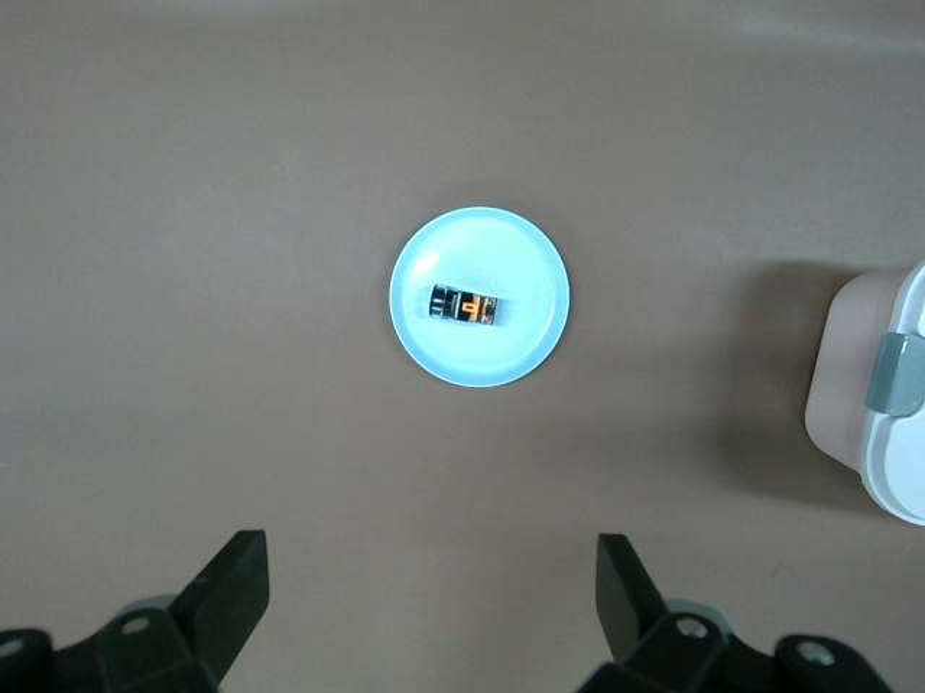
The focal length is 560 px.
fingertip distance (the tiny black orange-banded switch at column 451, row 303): 41.6 centimetres
